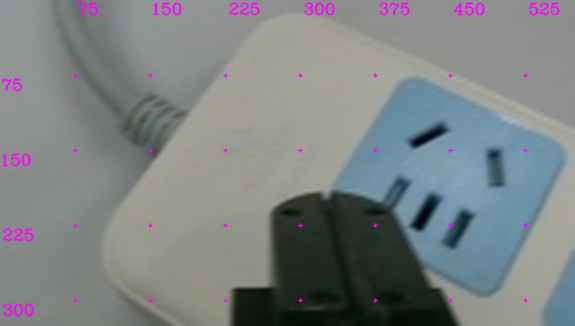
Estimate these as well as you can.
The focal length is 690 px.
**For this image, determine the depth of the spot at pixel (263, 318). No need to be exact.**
Roughly 9 cm from the viewpoint.

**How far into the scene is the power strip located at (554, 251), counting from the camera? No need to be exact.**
I'd say 12 cm.

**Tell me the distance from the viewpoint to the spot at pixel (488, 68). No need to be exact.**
It's roughly 17 cm from the lens.

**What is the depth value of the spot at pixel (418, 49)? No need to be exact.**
18 cm or so.

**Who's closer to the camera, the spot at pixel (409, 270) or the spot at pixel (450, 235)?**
the spot at pixel (409, 270)

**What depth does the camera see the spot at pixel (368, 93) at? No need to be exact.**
The spot at pixel (368, 93) sits about 14 cm away.

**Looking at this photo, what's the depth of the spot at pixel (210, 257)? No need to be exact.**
Around 12 cm.

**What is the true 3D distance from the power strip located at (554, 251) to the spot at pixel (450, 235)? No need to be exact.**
Estimated: 2 cm.

